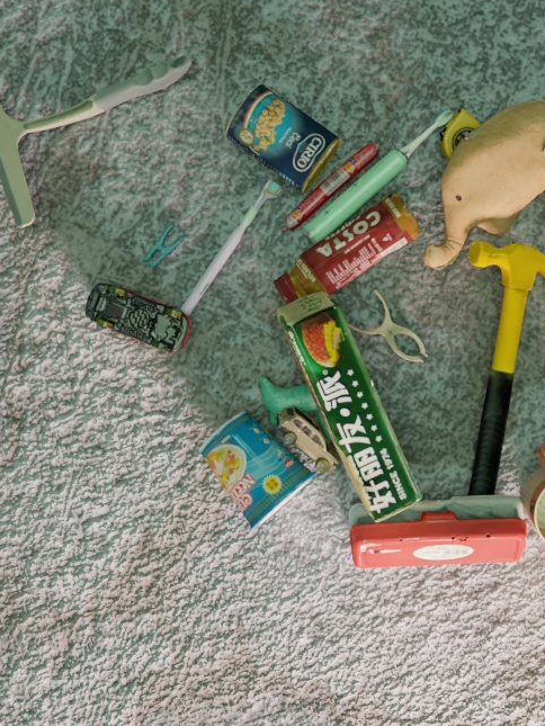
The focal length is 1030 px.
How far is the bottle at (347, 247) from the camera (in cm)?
117.7
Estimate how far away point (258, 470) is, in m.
1.12
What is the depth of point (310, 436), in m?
1.15
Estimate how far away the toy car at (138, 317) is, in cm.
117.7
